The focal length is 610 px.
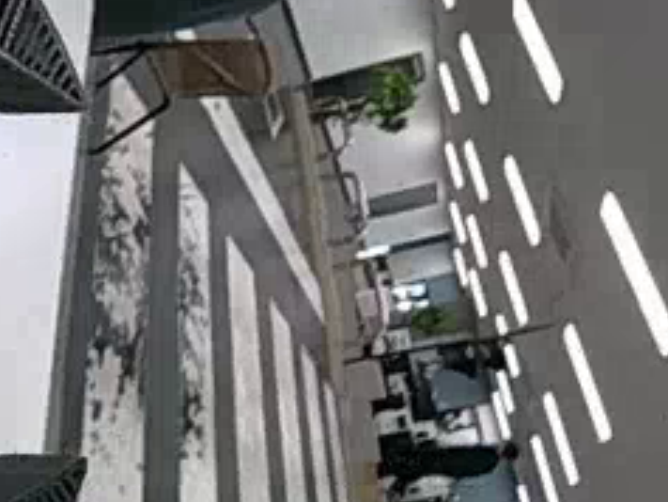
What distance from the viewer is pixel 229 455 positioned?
3042mm

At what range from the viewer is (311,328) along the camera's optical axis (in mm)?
6225

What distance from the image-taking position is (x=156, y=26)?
5.768 feet

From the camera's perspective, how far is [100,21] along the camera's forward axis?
173.1 centimetres

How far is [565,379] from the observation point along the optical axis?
24.549ft

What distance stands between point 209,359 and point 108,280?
38.53 inches

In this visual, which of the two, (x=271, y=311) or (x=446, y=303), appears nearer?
(x=271, y=311)

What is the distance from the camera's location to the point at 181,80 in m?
2.153

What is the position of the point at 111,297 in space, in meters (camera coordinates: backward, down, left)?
(-2.236, 0.174, 0.830)

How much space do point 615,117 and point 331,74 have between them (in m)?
5.974

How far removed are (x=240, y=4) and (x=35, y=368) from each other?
4.731 ft

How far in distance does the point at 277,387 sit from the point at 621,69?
10.277 feet

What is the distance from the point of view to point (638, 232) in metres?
4.407

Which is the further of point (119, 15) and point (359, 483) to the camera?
point (359, 483)

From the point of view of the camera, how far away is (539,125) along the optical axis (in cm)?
630.0

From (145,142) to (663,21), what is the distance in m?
2.836

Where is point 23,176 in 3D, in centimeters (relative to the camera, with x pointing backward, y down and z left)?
(-57.1, -7.1, 29.5)

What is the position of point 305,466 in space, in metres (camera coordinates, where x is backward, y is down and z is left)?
(-4.547, 1.632, 0.217)

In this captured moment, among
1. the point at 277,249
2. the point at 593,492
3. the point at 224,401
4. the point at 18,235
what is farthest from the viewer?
the point at 593,492

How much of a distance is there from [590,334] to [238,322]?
13.081ft

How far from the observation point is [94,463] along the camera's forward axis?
1.863m

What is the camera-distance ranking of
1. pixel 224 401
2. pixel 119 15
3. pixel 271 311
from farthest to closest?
pixel 271 311
pixel 224 401
pixel 119 15
